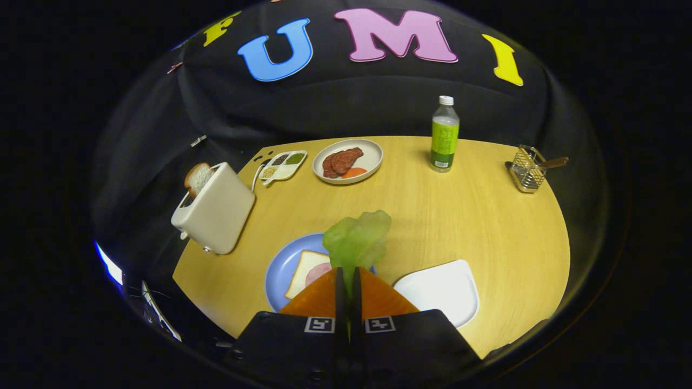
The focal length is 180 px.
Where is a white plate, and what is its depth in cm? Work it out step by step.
Location: (368, 161)
Endpoints: (313, 169), (383, 154)
Apparent span = sqrt((383 - 313)**2 + (169 - 154)**2) = 72 px
Physical span ~ 20.9 cm
Depth = focal length * physical span / apparent span = 180 * 20.9 / 72 = 52.2 cm
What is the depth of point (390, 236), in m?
0.325
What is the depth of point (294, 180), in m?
0.509
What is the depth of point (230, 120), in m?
0.658
